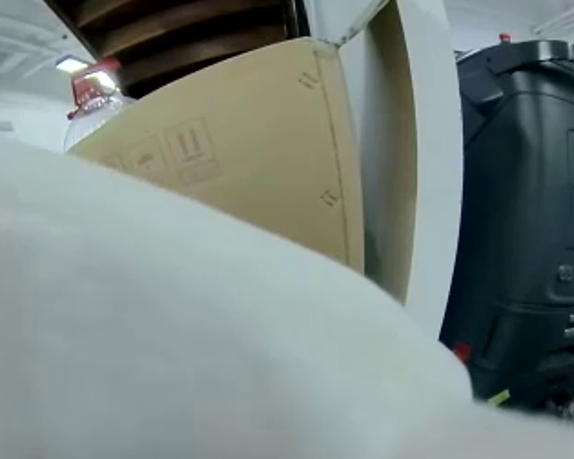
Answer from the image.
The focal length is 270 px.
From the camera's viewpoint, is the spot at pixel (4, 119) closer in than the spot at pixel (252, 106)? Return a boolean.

False

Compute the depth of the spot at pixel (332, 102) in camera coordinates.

I'd say 30 centimeters.

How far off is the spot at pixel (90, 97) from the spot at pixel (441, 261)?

The distance is about 79 centimeters.

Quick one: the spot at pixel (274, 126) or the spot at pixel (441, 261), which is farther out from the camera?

The spot at pixel (441, 261) is further away.

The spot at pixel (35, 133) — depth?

222 centimeters.

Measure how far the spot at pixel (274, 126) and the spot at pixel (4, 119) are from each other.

316 centimeters

